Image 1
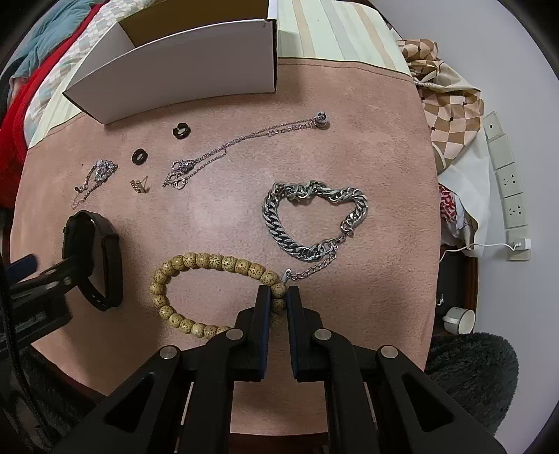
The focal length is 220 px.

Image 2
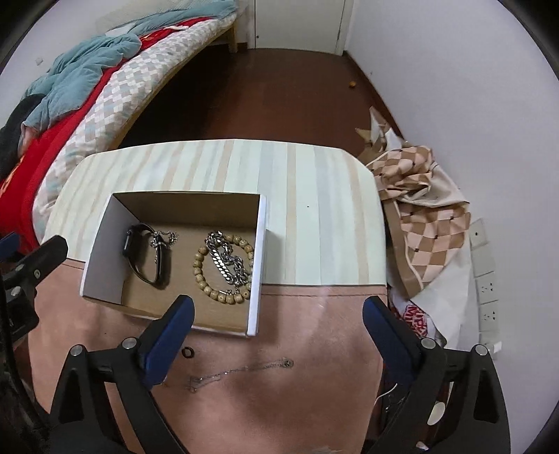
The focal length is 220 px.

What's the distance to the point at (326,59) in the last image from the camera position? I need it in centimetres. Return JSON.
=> {"value_cm": 142.3}
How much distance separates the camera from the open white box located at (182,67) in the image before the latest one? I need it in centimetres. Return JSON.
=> {"value_cm": 10.4}
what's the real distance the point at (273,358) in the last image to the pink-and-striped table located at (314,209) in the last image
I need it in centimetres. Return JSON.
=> {"value_cm": 18.0}
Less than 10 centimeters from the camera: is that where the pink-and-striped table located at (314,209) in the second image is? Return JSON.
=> {"value": false}
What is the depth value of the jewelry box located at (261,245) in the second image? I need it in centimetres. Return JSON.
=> {"value_cm": 17.0}
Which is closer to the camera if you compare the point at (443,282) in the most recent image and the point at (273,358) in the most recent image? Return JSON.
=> {"value": "point at (273,358) in the most recent image"}
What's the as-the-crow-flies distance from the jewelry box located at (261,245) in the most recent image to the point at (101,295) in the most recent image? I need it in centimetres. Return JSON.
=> {"value_cm": 18.9}
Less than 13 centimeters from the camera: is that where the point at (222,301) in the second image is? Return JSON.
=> {"value": false}
